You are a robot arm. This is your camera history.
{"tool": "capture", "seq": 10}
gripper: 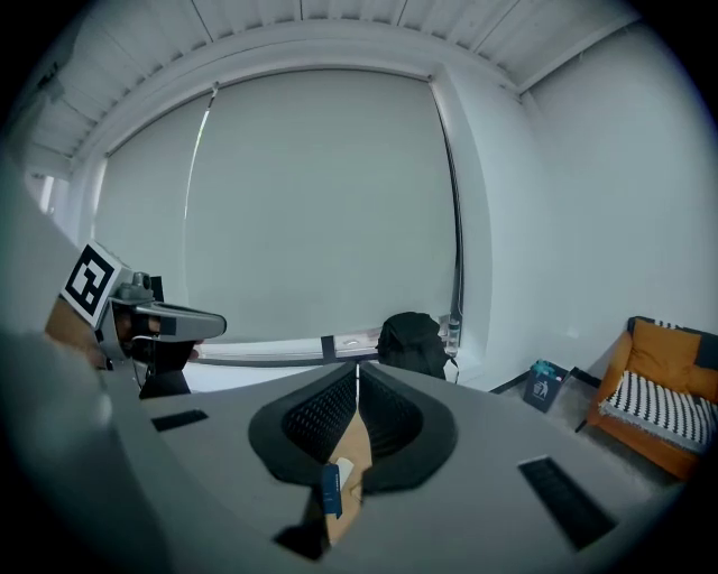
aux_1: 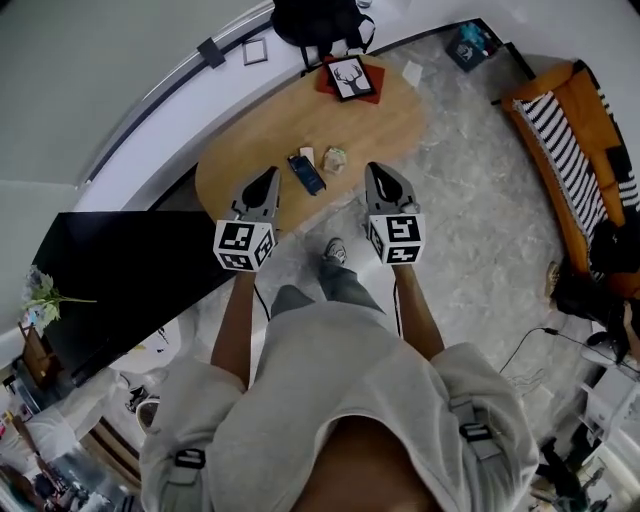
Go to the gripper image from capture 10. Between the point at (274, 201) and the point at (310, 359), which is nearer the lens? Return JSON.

{"value": "point at (274, 201)"}

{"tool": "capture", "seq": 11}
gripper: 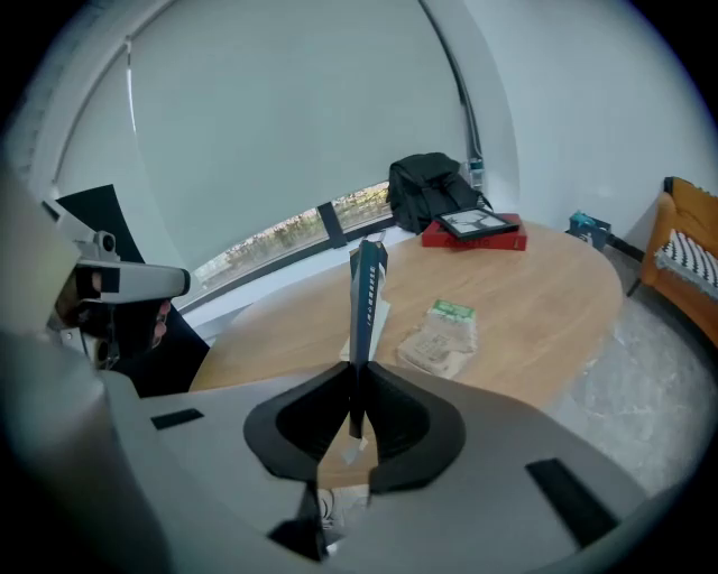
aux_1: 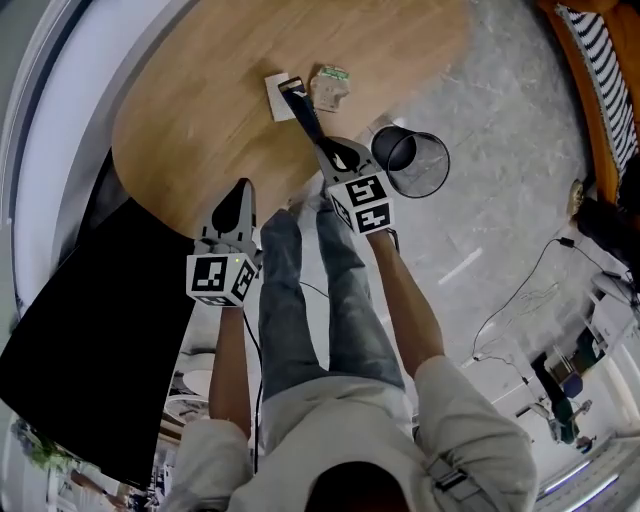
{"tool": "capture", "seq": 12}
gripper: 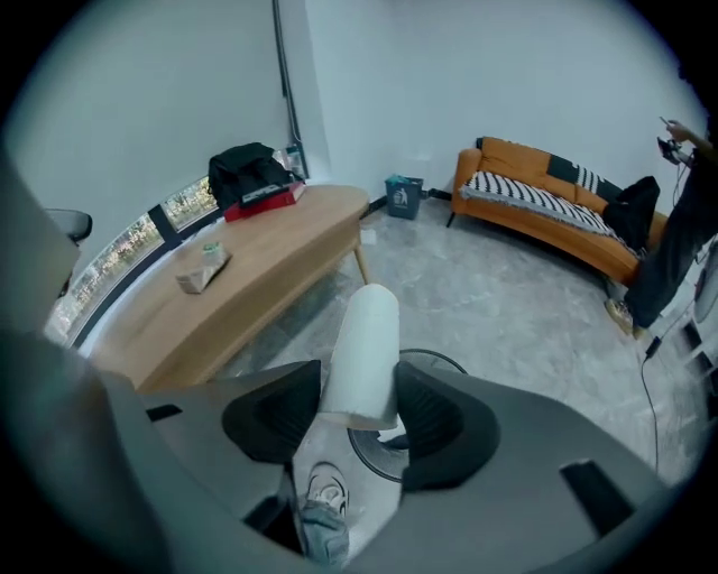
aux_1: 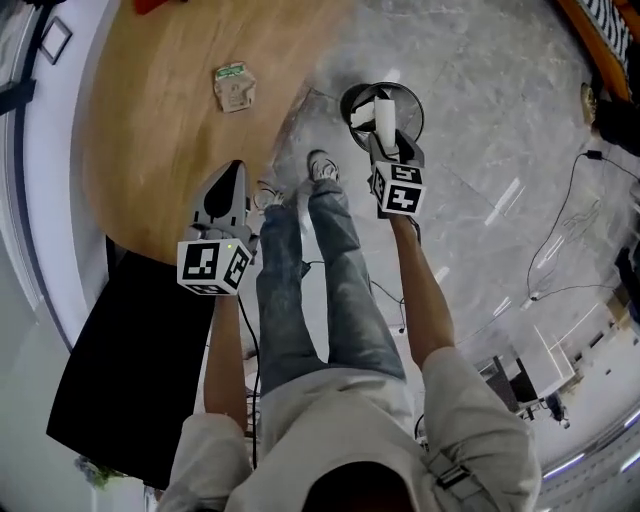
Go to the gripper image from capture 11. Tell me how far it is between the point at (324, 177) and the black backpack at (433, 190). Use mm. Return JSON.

{"value_mm": 464}

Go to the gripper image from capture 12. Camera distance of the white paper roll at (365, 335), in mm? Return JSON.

{"value_mm": 102}

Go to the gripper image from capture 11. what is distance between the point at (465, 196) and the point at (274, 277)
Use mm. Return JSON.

{"value_mm": 952}

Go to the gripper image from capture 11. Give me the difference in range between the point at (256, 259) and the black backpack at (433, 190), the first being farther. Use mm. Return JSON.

{"value_mm": 301}

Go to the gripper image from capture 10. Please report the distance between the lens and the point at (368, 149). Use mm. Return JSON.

{"value_mm": 819}

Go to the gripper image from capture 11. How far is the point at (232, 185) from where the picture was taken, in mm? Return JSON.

{"value_mm": 575}

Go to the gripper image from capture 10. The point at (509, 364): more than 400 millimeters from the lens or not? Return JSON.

{"value": true}

